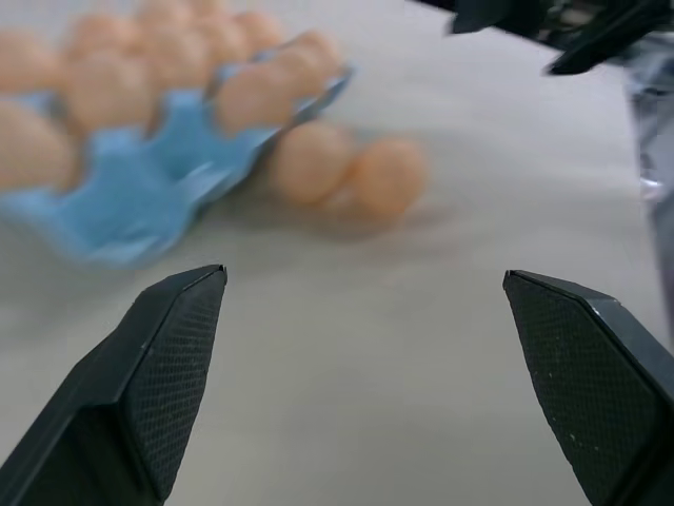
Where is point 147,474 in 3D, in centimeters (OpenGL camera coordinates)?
(-2.8, -3.3, -6.2)

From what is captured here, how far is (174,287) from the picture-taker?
0.253 ft

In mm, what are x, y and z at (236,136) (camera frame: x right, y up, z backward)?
(-50, 60, -210)

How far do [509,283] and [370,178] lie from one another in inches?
4.37

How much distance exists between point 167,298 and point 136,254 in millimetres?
103

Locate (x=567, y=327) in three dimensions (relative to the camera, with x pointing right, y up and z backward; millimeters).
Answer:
(42, -13, -76)

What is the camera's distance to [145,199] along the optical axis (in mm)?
177

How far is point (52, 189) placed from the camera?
16.5 cm

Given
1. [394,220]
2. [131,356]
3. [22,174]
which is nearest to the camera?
[131,356]

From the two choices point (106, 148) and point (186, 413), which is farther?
point (106, 148)

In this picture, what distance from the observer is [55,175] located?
0.546 feet

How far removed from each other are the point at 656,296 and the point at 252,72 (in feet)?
0.824

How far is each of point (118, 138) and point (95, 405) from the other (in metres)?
0.165

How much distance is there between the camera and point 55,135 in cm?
17.7

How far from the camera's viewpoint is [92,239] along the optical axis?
0.170m

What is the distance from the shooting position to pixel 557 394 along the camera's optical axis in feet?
0.258

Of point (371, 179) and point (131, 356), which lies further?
point (371, 179)

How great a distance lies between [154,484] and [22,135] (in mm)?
167

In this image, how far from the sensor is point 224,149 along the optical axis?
207mm

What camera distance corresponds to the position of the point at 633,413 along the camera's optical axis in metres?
0.060

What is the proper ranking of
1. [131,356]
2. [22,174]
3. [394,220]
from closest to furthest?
[131,356]
[22,174]
[394,220]

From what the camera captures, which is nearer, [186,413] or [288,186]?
[186,413]

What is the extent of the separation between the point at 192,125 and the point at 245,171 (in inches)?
1.42
